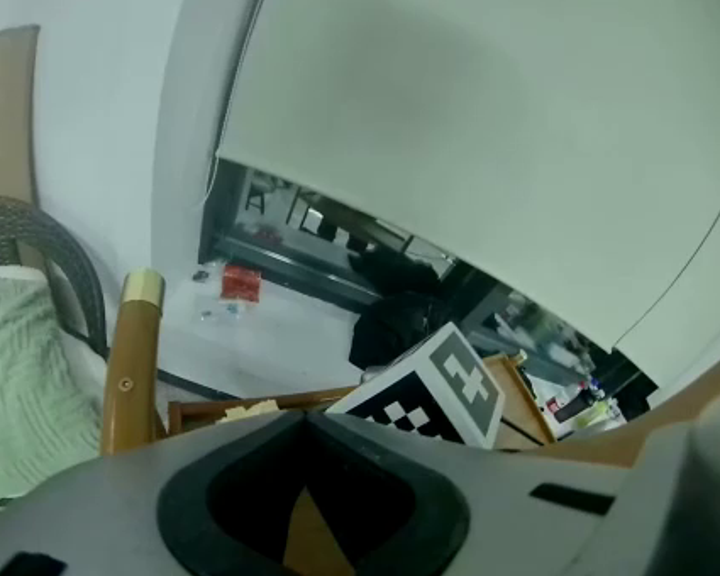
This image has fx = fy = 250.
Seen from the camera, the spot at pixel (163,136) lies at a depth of 29.1 cm.
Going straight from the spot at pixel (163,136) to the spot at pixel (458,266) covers 99.5 cm.
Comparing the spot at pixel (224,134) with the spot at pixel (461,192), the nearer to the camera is the spot at pixel (224,134).
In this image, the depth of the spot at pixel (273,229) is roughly 105.0 cm.
